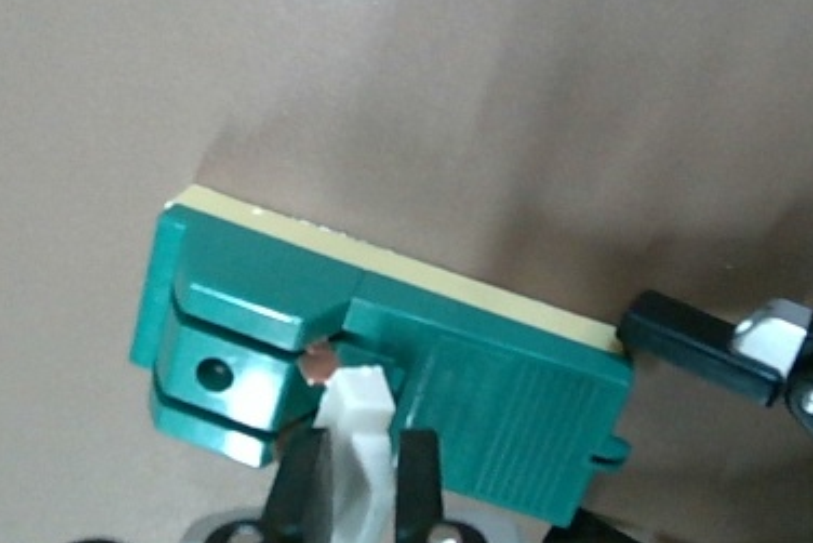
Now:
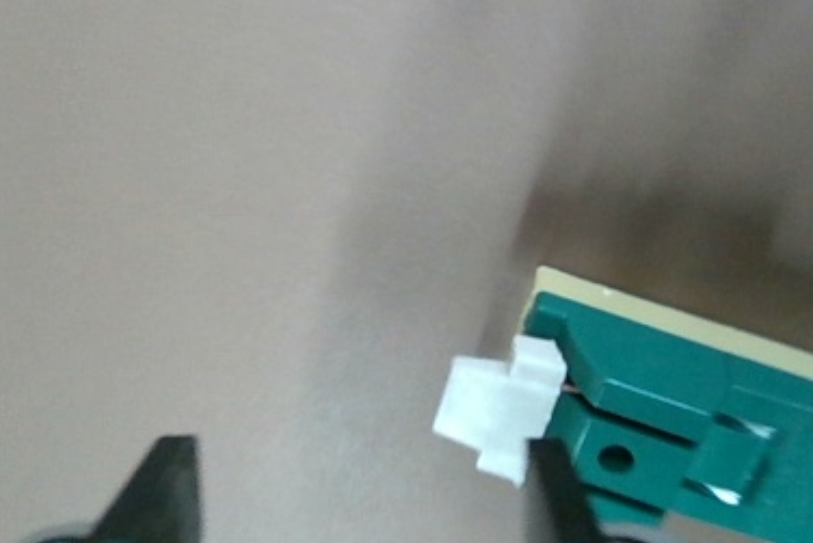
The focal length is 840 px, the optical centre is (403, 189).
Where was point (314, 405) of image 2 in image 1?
out of view
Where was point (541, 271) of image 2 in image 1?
[191, 188]
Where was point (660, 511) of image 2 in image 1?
[266, 434]
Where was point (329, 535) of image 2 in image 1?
[7, 496]
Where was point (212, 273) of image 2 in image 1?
out of view
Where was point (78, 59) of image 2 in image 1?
out of view
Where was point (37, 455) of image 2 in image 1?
out of view
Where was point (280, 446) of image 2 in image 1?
out of view
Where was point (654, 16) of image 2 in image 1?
out of view
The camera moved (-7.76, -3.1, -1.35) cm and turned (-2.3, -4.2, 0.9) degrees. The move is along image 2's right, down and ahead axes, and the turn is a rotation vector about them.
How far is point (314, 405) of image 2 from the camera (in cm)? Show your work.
Same point in image 1: out of view, so can't triangulate
Estimated depth ≈ 26.9 cm
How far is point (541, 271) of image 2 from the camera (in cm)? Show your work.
Same point in image 1: (191, 188)
Lens distortion: small
With the camera's turn undone = (191, 188) rotated by (2.3, 4.2, -0.9) degrees = (255, 157)
Shift in x = 255 - 541 = -286 px
Pixels from centre = 255 - 403 = -148 px
Depth = (focal length × move right - pixels from centre × move ahead) / shift = (840 × (-7.76) - (-148) × (-1.35)) / (-286) = (-6518.4 - 199.8) / (-286) = -6718.2 / (-286) = 23.5 cm
